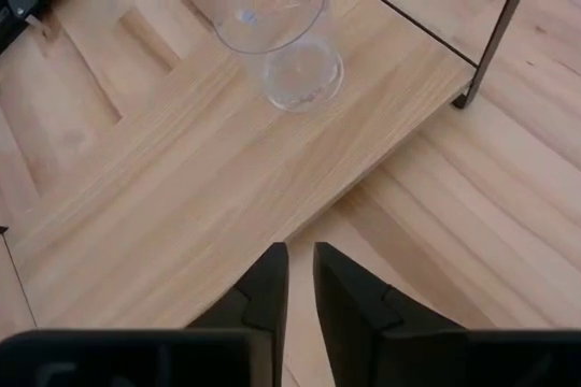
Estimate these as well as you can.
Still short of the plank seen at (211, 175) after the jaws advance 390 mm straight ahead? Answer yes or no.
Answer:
no
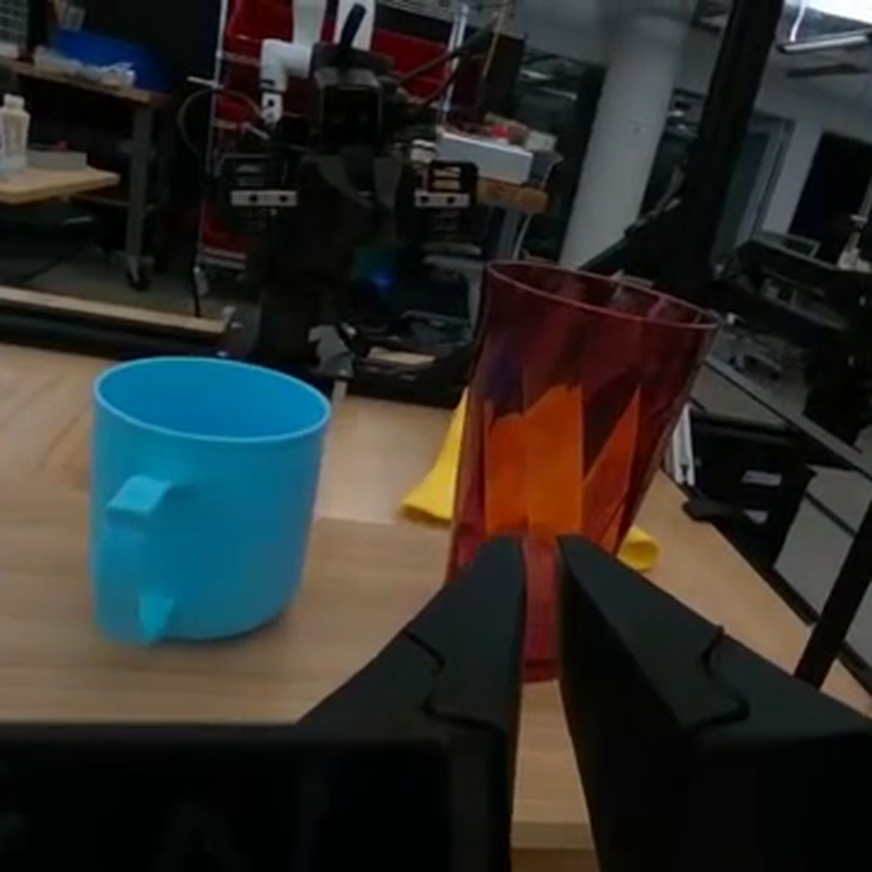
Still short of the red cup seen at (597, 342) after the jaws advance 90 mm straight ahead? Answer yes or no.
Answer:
yes
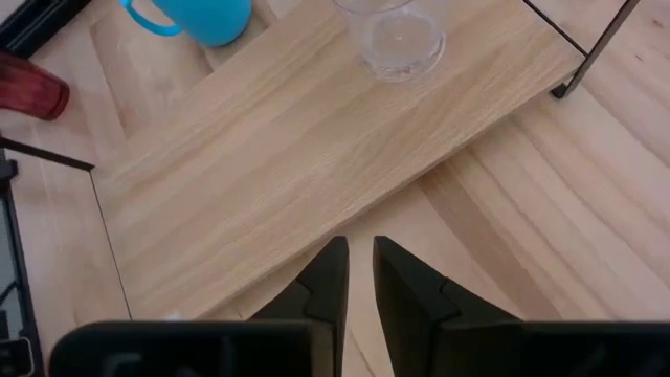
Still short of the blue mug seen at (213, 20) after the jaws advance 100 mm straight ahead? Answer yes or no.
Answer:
yes
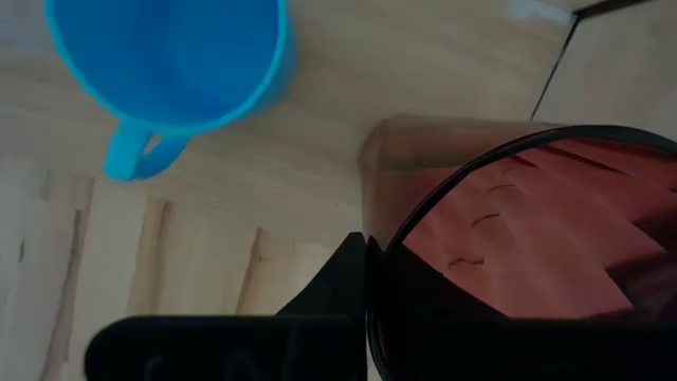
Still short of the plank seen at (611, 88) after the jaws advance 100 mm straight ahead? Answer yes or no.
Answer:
yes
